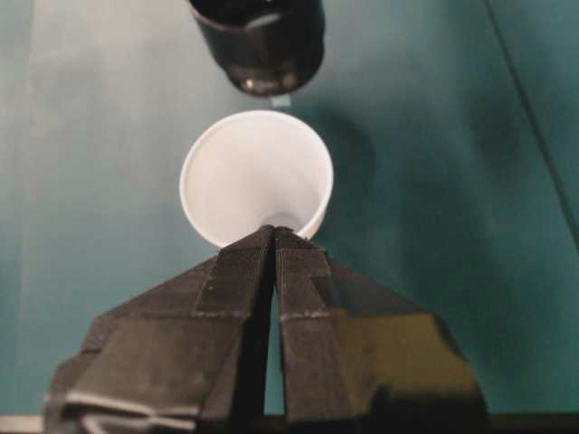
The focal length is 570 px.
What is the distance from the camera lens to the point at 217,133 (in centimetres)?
27.7

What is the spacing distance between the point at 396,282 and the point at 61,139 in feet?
0.836

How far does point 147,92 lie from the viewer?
0.404 meters

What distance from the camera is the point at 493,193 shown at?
339 mm

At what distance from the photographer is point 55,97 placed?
16.33 inches

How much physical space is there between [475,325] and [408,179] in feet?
0.321

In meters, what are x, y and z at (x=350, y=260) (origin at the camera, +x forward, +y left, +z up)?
(0.336, -0.029, -0.010)

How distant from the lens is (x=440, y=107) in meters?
0.366

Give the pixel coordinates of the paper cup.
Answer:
[254, 173]

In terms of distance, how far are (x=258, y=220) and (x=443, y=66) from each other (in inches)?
6.44

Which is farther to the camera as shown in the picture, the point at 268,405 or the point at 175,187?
the point at 175,187

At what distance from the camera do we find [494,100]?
1.187 ft

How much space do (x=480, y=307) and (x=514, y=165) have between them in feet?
0.308

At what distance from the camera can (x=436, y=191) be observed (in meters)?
0.345

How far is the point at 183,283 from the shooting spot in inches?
3.34

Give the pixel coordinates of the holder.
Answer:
(258, 41)

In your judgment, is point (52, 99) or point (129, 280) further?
point (52, 99)

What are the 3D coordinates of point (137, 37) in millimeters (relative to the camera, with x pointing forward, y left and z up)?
(425, 123, 156)
